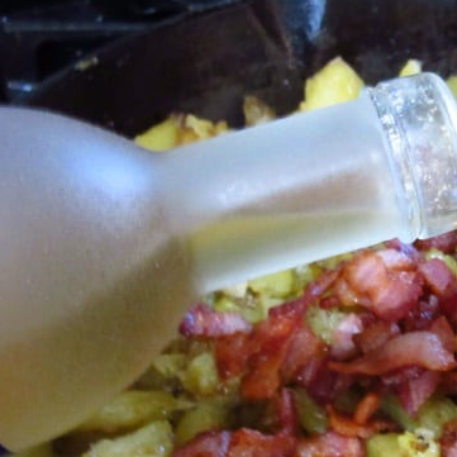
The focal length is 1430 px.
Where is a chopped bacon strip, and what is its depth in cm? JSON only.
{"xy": [401, 356], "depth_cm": 33.5}
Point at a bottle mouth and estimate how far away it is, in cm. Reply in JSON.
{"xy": [429, 152], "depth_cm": 26.5}
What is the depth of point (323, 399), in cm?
33.8
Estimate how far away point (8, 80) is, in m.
0.409
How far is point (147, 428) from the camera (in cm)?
32.2
